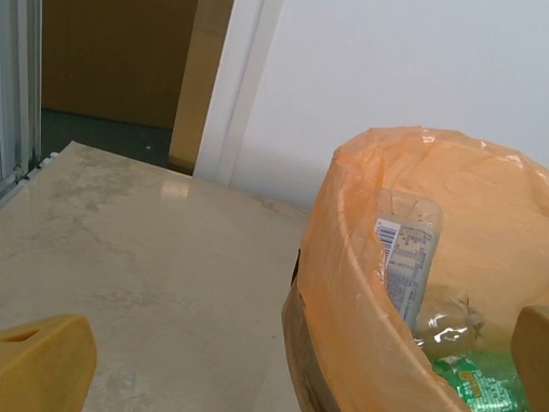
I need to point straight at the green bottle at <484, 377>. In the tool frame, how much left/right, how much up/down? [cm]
Move 12.4cm right and 17.2cm down.
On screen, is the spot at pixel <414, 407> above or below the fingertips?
The spot at pixel <414, 407> appears below the fingertips in the photo.
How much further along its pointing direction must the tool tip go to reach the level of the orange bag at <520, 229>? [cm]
Approx. 21.3cm.
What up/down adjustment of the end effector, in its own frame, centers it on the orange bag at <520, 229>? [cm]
You'd move 11.3cm down.
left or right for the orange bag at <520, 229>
Right, judging by the image.
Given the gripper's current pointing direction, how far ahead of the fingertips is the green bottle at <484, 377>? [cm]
The green bottle at <484, 377>: 12.3cm.
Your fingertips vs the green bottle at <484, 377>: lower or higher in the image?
The fingertips are higher in the image.
